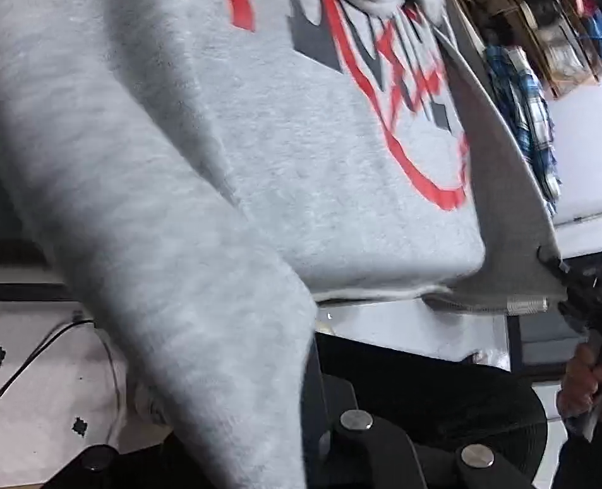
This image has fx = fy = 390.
[request] Is the point at [95, 227] further away from the camera than the point at [196, 42]?
1: No
2: Yes
[reply] 1: No
[request] Is the point at [383, 88] further away from the camera than the point at [541, 49]?
1: No
2: Yes
[reply] 1: No
[request] Is the point at [211, 87] further away from the camera than the point at [434, 478]?
1: No
2: Yes
[reply] 2: Yes
[request] Say the depth of the point at [44, 192].
1: 6.3 cm
2: 2.9 cm
[reply] 1: 6.3 cm
[request] How far apart, point to point, are the point at [95, 227] and the point at [44, 192] (cm)?
[reply] 1.4 cm
